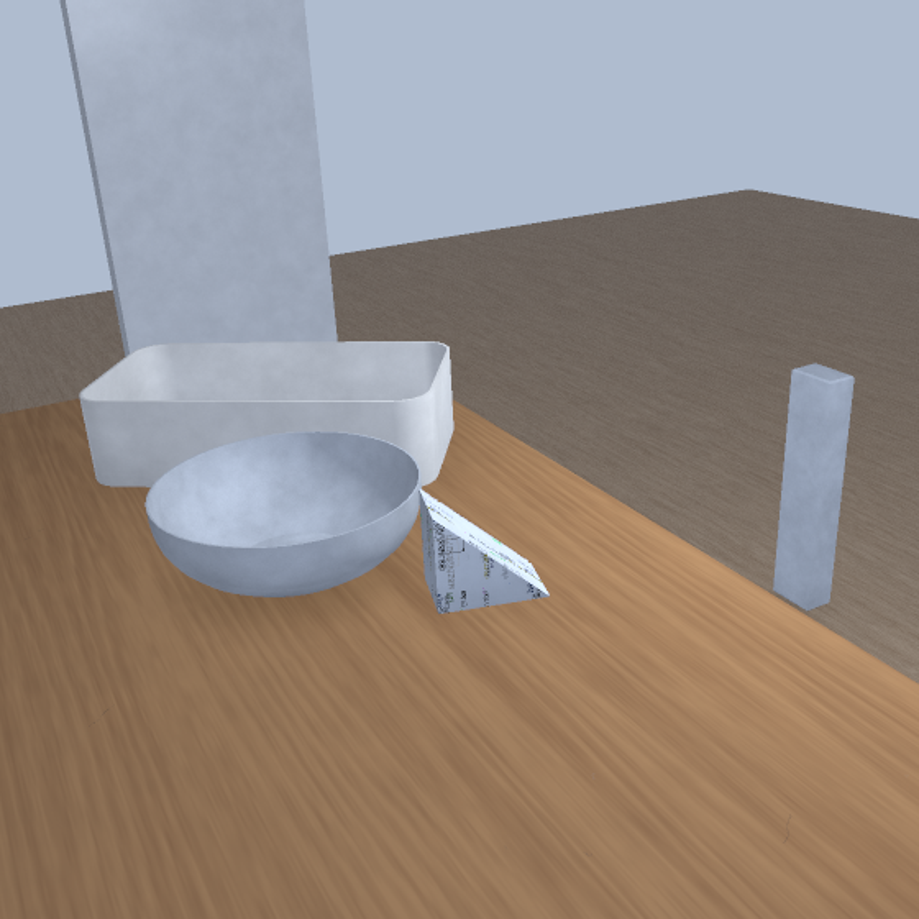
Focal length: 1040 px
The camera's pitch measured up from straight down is 66 degrees.
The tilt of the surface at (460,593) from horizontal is 90 degrees.
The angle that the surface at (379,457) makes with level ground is 83 degrees.
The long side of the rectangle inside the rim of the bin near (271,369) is 39.4 cm.
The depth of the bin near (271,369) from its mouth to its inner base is 9.9 cm.
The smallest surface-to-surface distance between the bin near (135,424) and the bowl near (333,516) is 4.2 cm.
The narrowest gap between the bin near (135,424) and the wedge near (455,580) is 19.4 cm.
